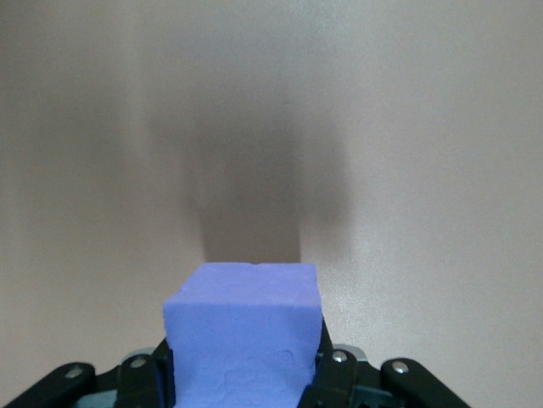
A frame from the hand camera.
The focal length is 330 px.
What's the camera depth reading for point <289, 26> in inches? Number only. 8.7
What is the depth value of point <463, 226> in inches? Number only. 8.5
which one is more distant point <304, 73> or point <165, 305> point <304, 73>
Straight-line distance, point <45, 214> to point <463, 226> in inches? Number only. 11.7
